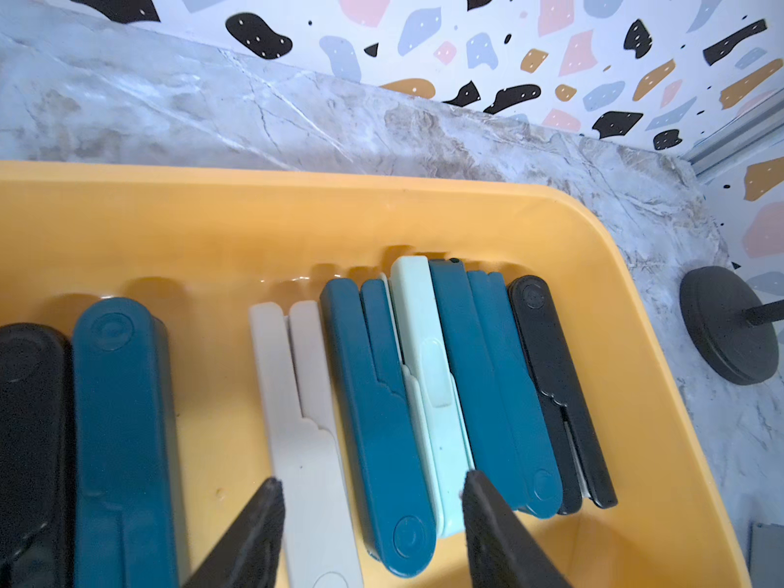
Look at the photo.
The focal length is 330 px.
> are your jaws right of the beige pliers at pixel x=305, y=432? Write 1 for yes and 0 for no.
1
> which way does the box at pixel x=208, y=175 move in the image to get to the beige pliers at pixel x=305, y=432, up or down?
down
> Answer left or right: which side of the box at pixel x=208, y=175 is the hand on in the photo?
right
